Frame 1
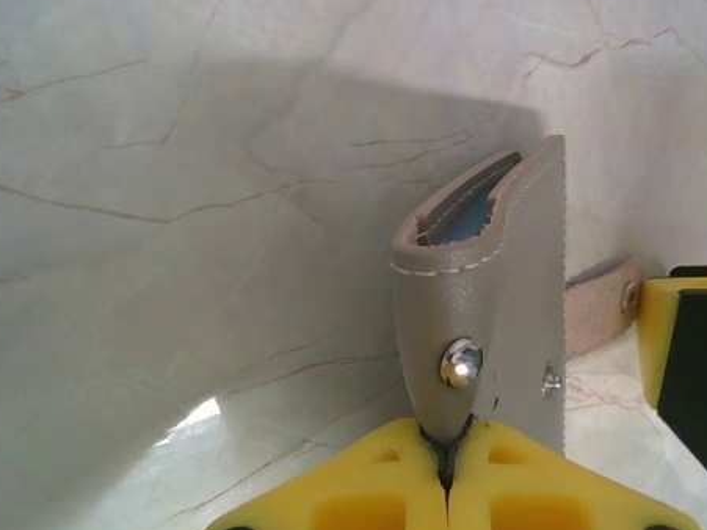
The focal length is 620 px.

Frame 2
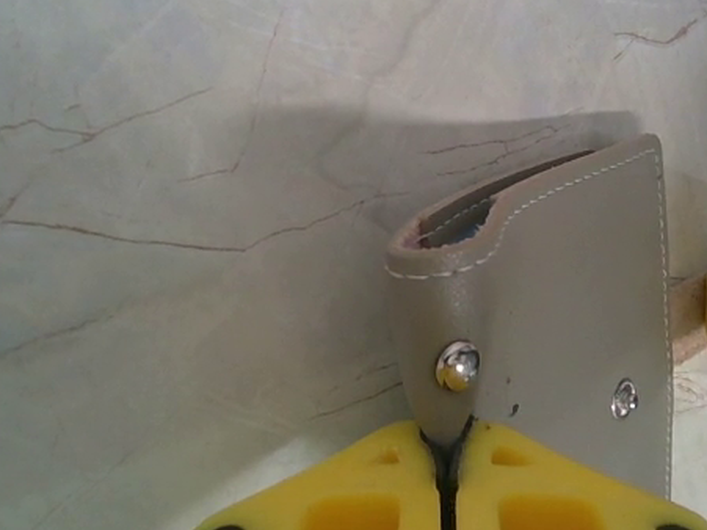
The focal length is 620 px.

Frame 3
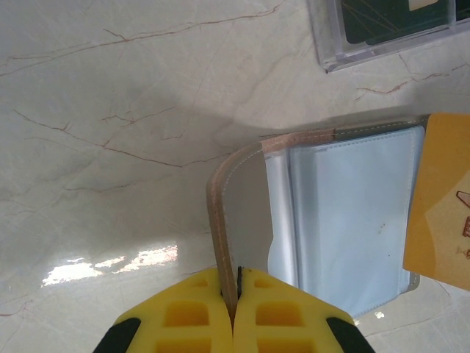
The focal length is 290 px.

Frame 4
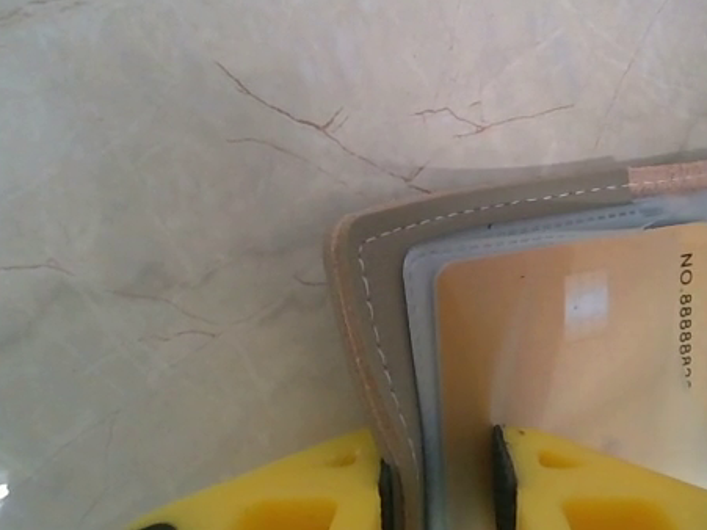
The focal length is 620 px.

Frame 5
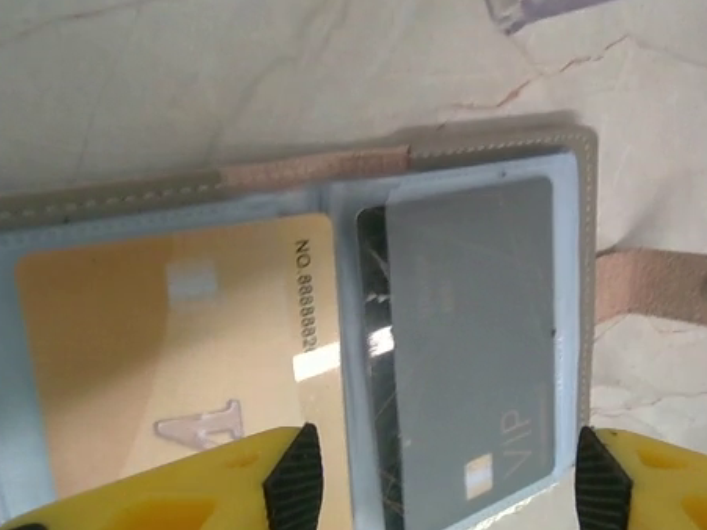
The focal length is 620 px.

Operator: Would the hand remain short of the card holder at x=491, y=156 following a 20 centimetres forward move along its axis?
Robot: No.
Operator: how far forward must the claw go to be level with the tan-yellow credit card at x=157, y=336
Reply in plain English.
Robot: The approach-axis offset between the TCP and the tan-yellow credit card at x=157, y=336 is 2.3 centimetres.
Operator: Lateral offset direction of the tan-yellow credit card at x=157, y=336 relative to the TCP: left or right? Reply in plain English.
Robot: Horizontally, the tan-yellow credit card at x=157, y=336 is offset from the gripper to the left.
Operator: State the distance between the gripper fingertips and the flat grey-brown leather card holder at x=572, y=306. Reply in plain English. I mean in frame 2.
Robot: The flat grey-brown leather card holder at x=572, y=306 lies roughly 4.2 centimetres from the fingertips.
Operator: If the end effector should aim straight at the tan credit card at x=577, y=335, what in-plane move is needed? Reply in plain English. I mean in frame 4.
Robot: The end effector points straight at the tan credit card at x=577, y=335 after shifting 2.1 centimetres right and 1.2 centimetres up.
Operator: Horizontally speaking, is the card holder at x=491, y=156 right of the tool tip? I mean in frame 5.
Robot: Yes.
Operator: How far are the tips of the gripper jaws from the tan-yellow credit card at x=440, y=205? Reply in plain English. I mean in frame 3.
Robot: Straight-line range from the fingertips to the tan-yellow credit card at x=440, y=205: 11.4 centimetres.
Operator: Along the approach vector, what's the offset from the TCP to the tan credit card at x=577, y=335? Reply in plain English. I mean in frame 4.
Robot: Measured along the approach axis, the fingertips are short of the tan credit card at x=577, y=335 by 1.5 centimetres.
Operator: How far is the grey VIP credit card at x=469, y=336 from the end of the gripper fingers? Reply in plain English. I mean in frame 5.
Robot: Distance from the claw tips to the grey VIP credit card at x=469, y=336 is estimated at 5.7 centimetres.
